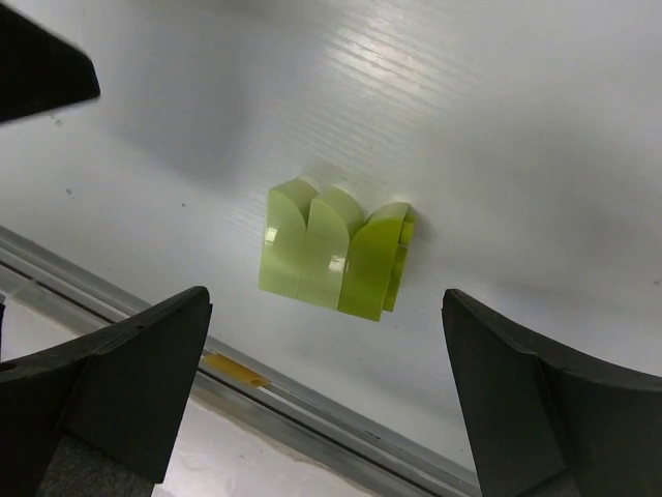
[request] Does the small yellow tag at (233,370) appear on the left or right relative to the tool tip?
[reply] Left.
